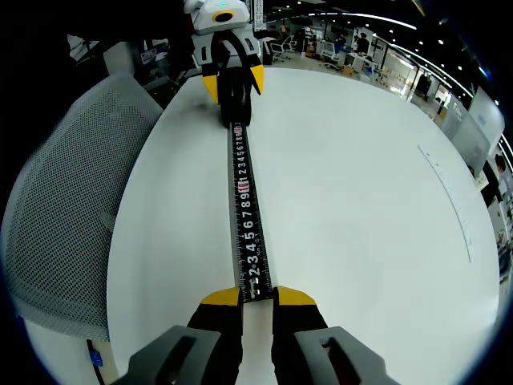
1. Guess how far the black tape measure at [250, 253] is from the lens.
Depth: 129 millimetres.
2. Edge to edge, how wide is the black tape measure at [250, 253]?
Something like 24 millimetres.
